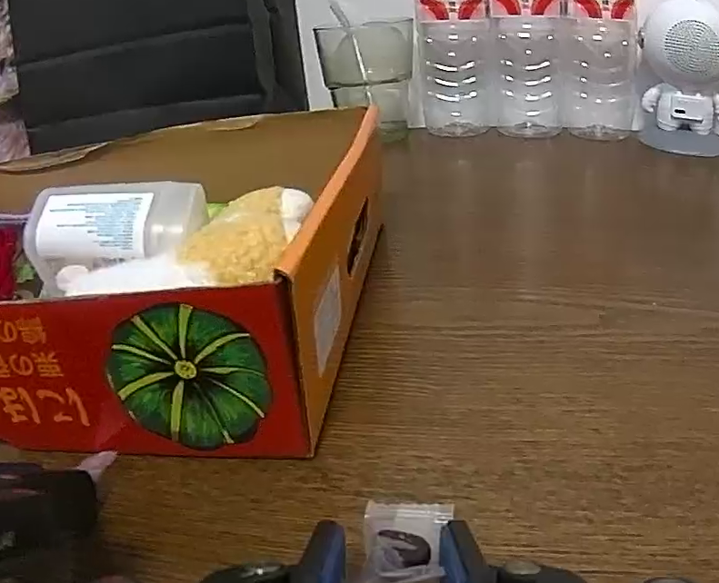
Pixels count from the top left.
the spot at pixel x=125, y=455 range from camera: 24 cm.
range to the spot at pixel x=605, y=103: 55 cm.
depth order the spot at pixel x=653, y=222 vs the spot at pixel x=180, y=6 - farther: The spot at pixel x=180, y=6.
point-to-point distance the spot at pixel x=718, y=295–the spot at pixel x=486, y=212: 16 cm.
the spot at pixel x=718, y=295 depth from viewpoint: 30 cm.
